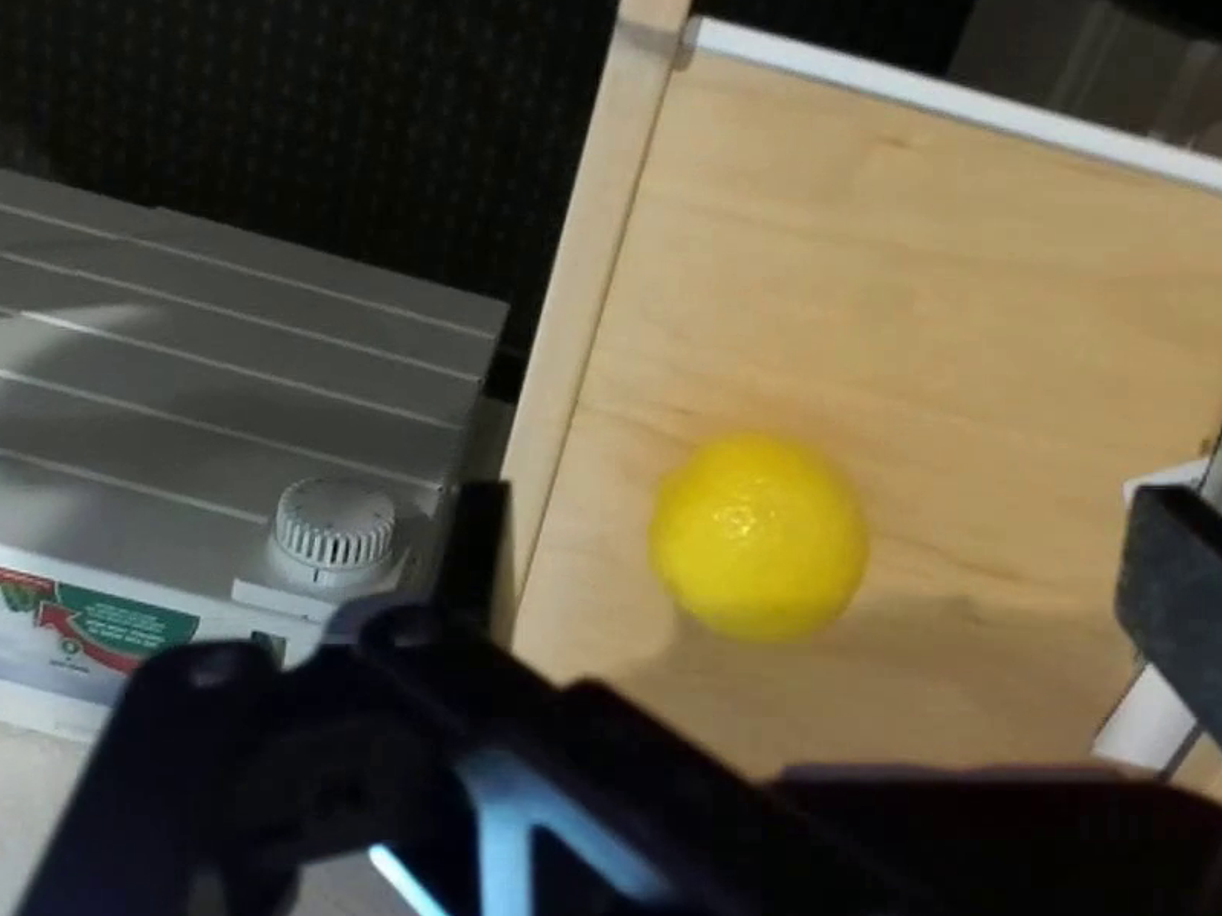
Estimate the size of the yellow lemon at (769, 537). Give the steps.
True span ≈ 7.1 cm
Opposite edges: (650, 537), (866, 537)
Span in pixels = 866 - 650 = 216 px
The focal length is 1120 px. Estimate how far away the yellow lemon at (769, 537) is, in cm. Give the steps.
Distance = focal length × true span / span in pixels = 1120 × 7.1 / 216 = 36.8 cm
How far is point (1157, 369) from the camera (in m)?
0.37
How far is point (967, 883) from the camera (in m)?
0.09
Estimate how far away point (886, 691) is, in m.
0.45
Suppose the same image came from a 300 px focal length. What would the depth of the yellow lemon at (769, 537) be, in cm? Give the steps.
Distance = focal length × true span / span in pixels = 300 × 7.1 / 216 = 9.9 cm
